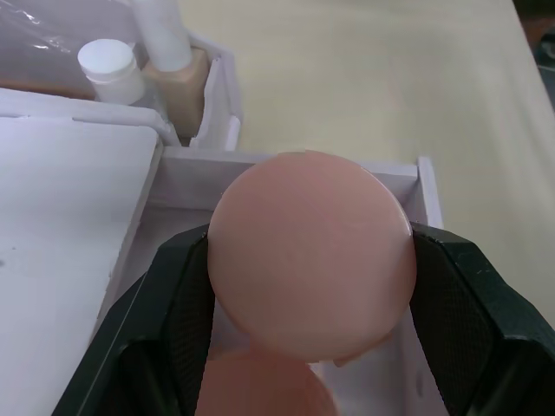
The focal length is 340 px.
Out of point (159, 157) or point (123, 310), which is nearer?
point (123, 310)

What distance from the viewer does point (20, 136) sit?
11.9 cm

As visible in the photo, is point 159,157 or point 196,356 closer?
point 196,356

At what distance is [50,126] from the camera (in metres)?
0.121

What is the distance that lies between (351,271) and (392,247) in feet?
0.042

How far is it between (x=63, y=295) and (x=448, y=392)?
0.315 feet

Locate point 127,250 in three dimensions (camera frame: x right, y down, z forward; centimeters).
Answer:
(-4.4, 1.3, 10.1)

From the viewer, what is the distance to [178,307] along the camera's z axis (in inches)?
2.62

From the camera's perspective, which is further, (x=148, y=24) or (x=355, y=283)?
(x=148, y=24)

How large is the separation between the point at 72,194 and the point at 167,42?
0.118m

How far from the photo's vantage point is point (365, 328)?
8.1 cm

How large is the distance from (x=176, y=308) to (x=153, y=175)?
63 mm

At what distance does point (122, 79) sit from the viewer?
0.503 feet

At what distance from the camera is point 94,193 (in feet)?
0.352

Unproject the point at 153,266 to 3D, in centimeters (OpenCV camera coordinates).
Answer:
(-2.8, 1.4, 7.9)

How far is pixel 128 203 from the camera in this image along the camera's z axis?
105mm

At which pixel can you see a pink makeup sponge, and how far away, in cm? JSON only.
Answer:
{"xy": [310, 252], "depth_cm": 8.6}

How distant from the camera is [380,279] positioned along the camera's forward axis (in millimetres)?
84
